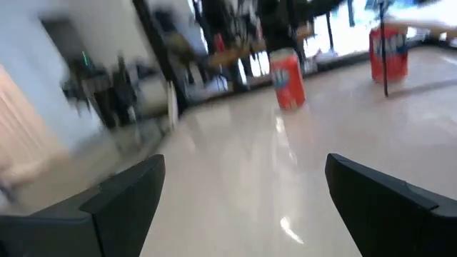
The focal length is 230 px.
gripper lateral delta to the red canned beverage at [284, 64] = Right: 4.3in.
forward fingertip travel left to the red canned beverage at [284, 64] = 16.6in.
